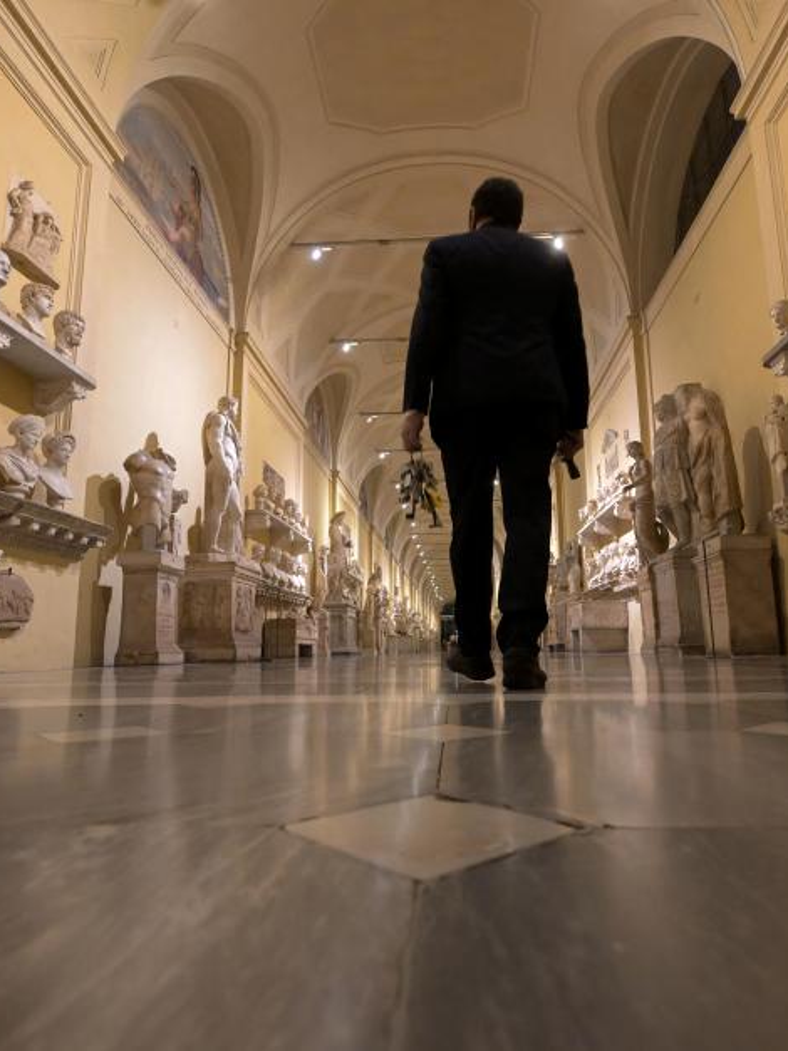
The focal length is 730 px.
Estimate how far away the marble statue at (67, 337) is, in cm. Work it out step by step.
Opposite edges: (70, 310), (70, 358)
Real span ~ 38.3 cm
Span in the image = 358 - 310 = 48 px
Depth = focal length * real span / span in the image = 730 * 38.3 / 48 = 582.5 cm
